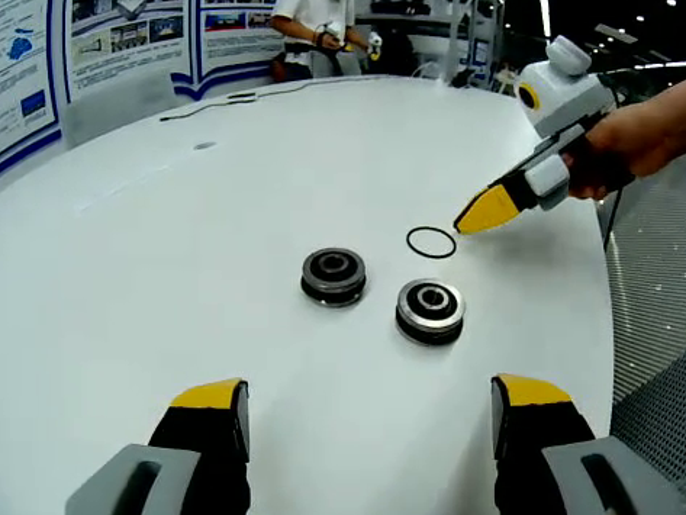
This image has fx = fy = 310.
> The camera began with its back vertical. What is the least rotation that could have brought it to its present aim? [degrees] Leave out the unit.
39
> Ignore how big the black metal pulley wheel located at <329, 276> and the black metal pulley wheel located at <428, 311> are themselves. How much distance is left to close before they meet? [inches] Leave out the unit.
1.0
